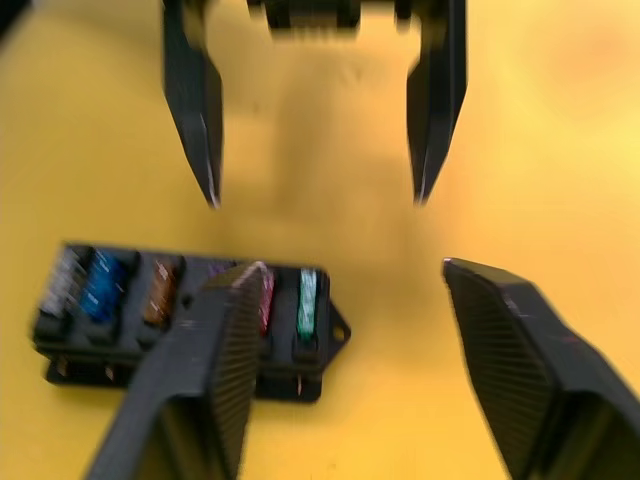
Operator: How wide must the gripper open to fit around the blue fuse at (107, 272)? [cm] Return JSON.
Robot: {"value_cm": 1}
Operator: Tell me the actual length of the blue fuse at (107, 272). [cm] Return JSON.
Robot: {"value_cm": 2}
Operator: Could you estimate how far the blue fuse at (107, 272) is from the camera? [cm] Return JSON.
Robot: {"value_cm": 13}
